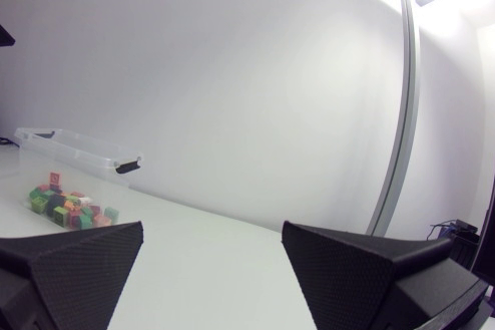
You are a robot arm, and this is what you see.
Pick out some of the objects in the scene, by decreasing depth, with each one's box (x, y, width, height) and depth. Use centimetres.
colorful wooden block: [104, 207, 15, 18], 44.9 cm
colorful wooden block: [93, 215, 18, 13], 39.3 cm
colorful wooden block: [31, 197, 17, 17], 39.1 cm
colorful wooden block: [53, 207, 16, 20], 38.9 cm
colorful wooden block: [69, 211, 14, 19], 38.9 cm
colorful wooden block: [79, 215, 14, 15], 38.7 cm
clear plastic bin: [15, 128, 127, 102], 36.9 cm

